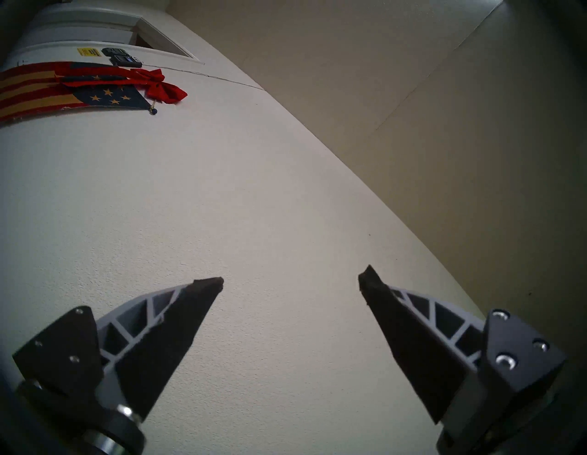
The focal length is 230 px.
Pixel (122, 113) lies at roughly 62.0 cm from the camera.
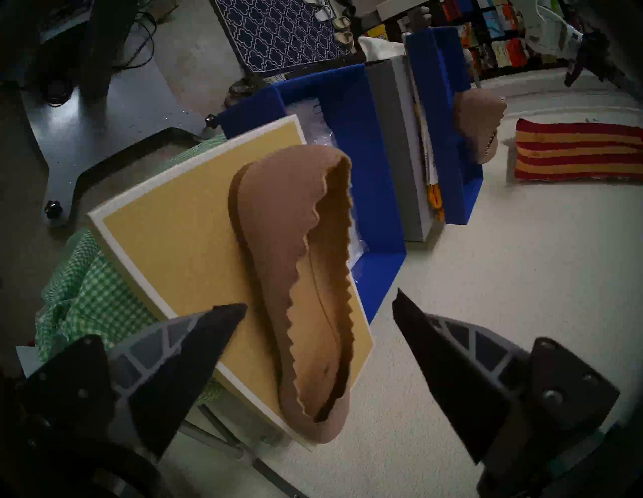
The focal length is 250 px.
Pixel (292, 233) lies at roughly 11.9 cm from the camera.
